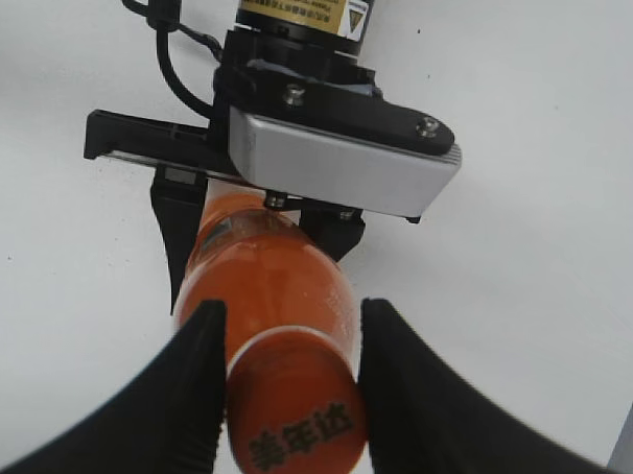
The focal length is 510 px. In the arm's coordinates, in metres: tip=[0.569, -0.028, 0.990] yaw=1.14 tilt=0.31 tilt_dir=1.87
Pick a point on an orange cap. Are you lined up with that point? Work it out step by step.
Orange cap: at (295, 407)
Spot straight below the gripper: (296, 338)
Error right in the picture ≈ -0.006 m
Error up in the picture ≈ -0.004 m
Picture right, in the arm's axes = (cos(yaw), sin(yaw)) = (cos(1.14), sin(1.14)) = (0.418, 0.909)
Picture up, in the arm's axes = (-sin(yaw), cos(yaw)) = (-0.909, 0.418)
Move = error right * picture right + error up * picture up = -0.006 * (0.418, 0.909) + (-0.004) * (-0.909, 0.418) = (0.001, -0.007) m
New position = tip + move = (0.569, -0.028) + (0.001, -0.007) = (0.570, -0.035) m
Distance to move = sqrt(0.001^2 + (-0.007)^2) = 0.007 m
Lined up (within 0.02 m)? 0.007 < 0.02, so yes
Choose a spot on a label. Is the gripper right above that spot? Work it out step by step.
Label: at (342, 18)
Spot straight below the gripper: (296, 338)
Error right in the picture ≈ 0.039 m
Error up in the picture ≈ 0.086 m
Picture right, in the arm's axes = (cos(yaw), sin(yaw)) = (cos(1.14), sin(1.14)) = (0.418, 0.909)
Picture up, in the arm's axes = (-sin(yaw), cos(yaw)) = (-0.909, 0.418)
Move = error right * picture right + error up * picture up = 0.039 * (0.418, 0.909) + 0.086 * (-0.909, 0.418) = (-0.062, 0.071) m
New position = tip + move = (0.569, -0.028) + (-0.062, 0.071) = (0.507, 0.043) m
Distance to move = sqrt((-0.062)^2 + 0.071^2) = 0.094 m
Lined up (within 0.02 m)? 0.094 >= 0.02, so no
